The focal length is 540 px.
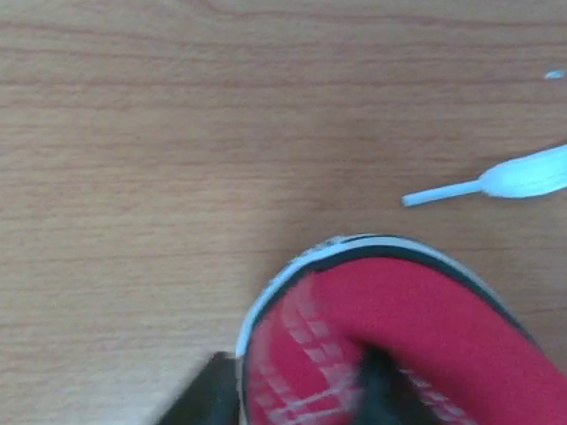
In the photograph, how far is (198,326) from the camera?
0.146 metres

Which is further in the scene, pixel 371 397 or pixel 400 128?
pixel 400 128

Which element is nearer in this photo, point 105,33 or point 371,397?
point 371,397

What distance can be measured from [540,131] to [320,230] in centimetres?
6.0

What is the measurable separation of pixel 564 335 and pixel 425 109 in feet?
0.226

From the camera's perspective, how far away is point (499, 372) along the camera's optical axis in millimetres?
104

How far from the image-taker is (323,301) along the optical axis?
0.103 meters

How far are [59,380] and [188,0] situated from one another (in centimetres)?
10.9

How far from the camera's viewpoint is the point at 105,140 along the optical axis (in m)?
0.140

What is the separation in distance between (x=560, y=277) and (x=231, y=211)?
0.283 feet

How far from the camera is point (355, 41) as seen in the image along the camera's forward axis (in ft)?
0.430

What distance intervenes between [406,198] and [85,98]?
0.087 metres

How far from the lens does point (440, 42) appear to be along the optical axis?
0.129 meters

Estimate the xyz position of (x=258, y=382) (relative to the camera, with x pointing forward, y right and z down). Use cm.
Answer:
(9.8, -0.5, 3.1)

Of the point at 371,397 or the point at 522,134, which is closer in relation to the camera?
the point at 371,397

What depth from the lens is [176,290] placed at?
14.4cm

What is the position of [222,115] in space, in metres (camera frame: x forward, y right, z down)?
(0.136, -0.016, -0.025)

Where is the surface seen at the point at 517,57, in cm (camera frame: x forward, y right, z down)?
(12.8, 5.8, -3.8)

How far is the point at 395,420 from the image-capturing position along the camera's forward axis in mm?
66

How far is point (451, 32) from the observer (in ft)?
0.422
